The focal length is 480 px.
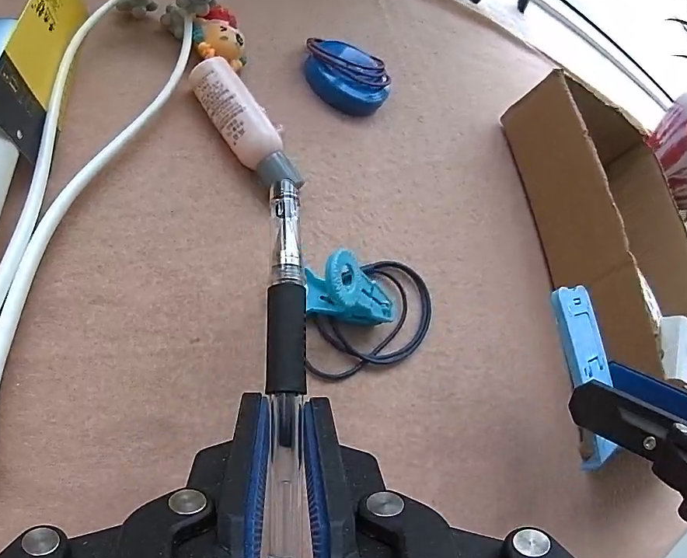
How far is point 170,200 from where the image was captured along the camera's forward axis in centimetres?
17.7

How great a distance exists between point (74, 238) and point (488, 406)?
199 mm

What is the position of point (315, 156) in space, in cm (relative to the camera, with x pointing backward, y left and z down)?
(-22.6, 1.3, -5.9)

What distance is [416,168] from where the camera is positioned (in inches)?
10.38

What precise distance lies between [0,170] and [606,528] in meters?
0.367

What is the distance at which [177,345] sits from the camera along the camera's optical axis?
0.158 metres

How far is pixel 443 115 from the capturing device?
301mm

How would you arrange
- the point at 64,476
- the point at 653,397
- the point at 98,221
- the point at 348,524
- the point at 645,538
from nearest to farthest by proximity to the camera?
the point at 348,524, the point at 64,476, the point at 98,221, the point at 653,397, the point at 645,538

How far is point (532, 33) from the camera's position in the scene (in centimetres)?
51.9

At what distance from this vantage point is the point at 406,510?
7.6cm

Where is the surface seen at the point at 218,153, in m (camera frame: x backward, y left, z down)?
(-0.197, 0.053, -0.055)

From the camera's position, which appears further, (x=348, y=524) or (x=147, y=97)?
(x=147, y=97)

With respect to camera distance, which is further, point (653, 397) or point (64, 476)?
point (653, 397)

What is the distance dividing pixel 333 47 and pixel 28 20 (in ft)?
0.546

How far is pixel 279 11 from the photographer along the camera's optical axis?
0.261m

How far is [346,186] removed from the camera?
229 millimetres

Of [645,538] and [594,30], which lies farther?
[594,30]

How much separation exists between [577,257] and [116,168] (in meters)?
0.259

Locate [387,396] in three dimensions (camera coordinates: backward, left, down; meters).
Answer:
(-0.196, -0.019, 0.049)

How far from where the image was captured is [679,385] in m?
0.275

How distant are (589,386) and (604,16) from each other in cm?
82.9

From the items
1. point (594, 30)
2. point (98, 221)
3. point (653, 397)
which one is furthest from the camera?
point (594, 30)
